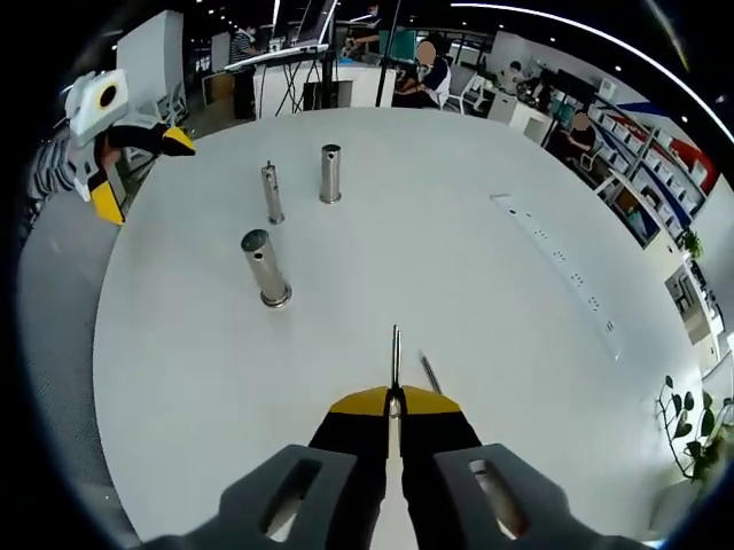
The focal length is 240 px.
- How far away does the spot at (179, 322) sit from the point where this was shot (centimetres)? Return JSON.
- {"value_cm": 15.4}
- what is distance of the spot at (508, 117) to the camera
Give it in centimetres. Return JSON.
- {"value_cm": 228.7}
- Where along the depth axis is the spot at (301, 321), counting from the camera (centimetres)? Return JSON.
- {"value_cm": 17.8}
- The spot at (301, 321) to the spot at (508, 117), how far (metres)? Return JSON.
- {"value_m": 3.443}
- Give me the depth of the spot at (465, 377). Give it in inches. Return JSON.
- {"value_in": 6.7}
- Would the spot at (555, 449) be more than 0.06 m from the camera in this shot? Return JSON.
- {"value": true}
